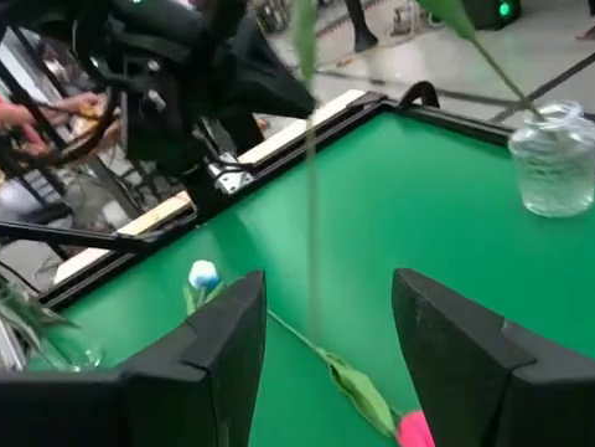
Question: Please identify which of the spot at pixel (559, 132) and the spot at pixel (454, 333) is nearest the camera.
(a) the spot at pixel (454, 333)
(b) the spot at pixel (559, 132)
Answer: (a) the spot at pixel (454, 333)

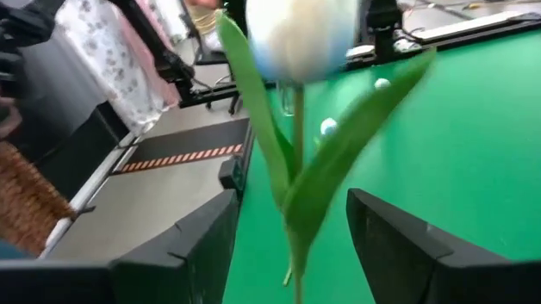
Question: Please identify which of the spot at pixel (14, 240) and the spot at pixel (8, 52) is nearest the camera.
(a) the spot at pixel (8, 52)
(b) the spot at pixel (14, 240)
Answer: (a) the spot at pixel (8, 52)

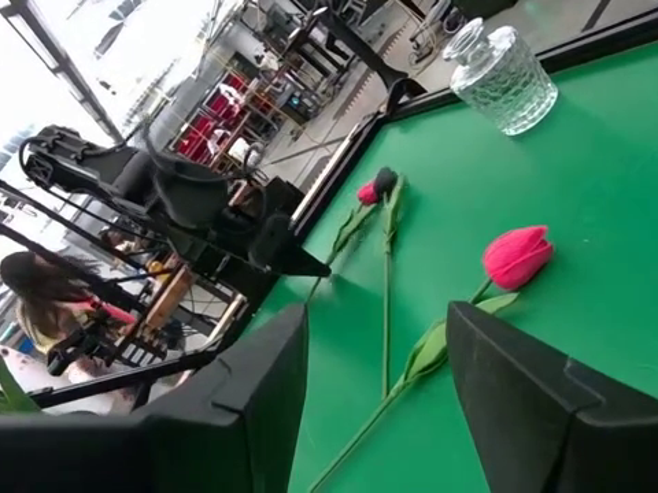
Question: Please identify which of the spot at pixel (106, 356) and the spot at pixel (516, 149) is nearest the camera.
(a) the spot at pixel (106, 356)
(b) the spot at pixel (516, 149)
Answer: (b) the spot at pixel (516, 149)

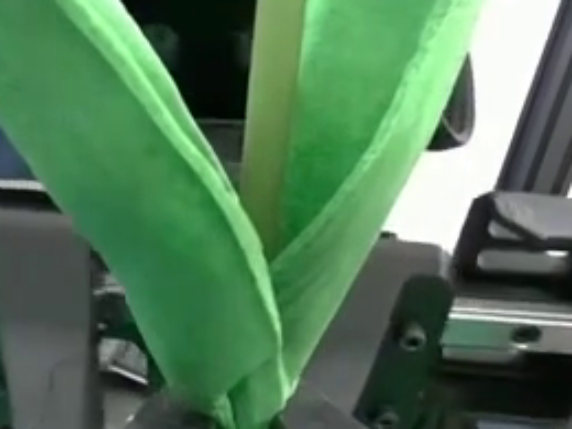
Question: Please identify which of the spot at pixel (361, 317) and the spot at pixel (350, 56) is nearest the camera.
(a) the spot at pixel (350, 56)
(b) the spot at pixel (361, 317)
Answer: (a) the spot at pixel (350, 56)

